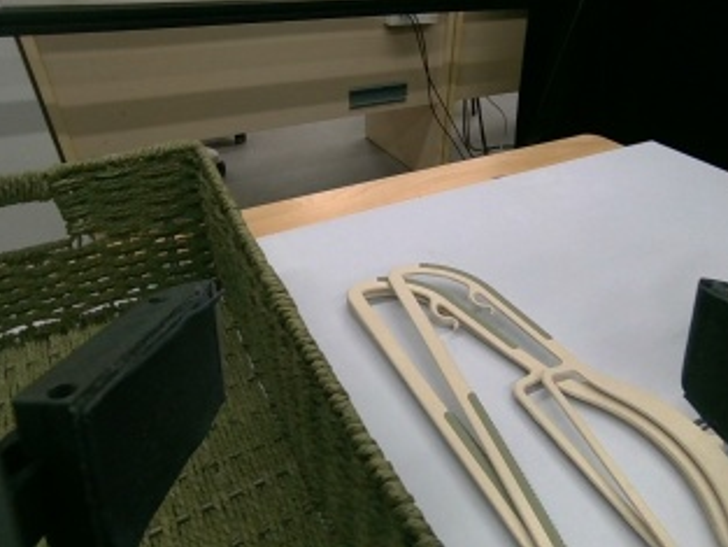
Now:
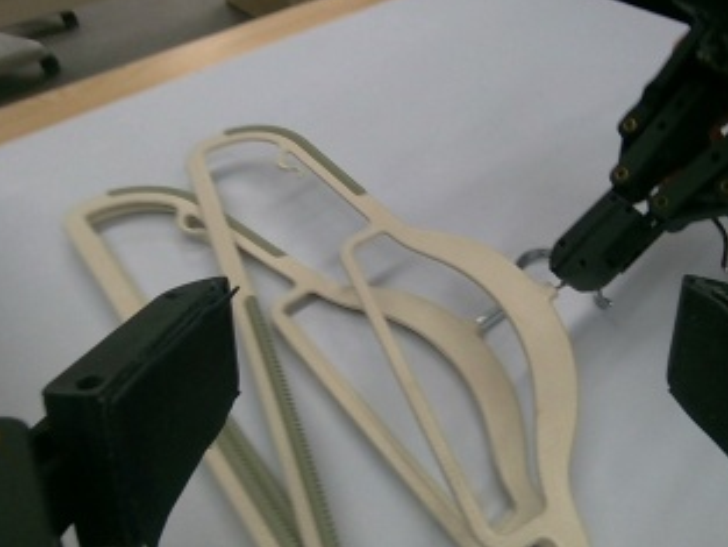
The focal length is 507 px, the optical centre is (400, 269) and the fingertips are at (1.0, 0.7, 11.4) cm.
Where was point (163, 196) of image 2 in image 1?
[419, 288]
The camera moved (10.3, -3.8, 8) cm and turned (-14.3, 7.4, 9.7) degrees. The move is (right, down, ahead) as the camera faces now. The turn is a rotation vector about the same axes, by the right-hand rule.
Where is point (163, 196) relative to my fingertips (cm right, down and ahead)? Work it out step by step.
In image 1: (419, 288)
Lens distortion: small
Without the rotation = (419, 288) rotated by (14.3, -7.4, -9.7) degrees = (345, 162)
Disparity in x = 345 − 163 = 182 px
Pixels from centre = 345 − 400 = -55 px
Depth = (focal length × move right − pixels from centre × move ahead) / disparity = (507 × 10.3 − (-55) × 8) / 182 = (5222.1 − (-440)) / 182 = 5662.1 / 182 = 31.1 cm
Right of the camera = (x − centre x) × depth / focal length = (163 − 400) × 31.1 / 507 = -14.5 cm
Down from the camera = (y − centre y) × depth / focal length = (196 − 269) × 31.1 / 507 = -4.5 cm
From the fingertips = (right, down, depth) − fingertips = (-14.5, -4.5, 31.1) − (1.0, 0.7, 11.4) = (-15.5, -5.2, 19.7) cm
Between the fingers? no
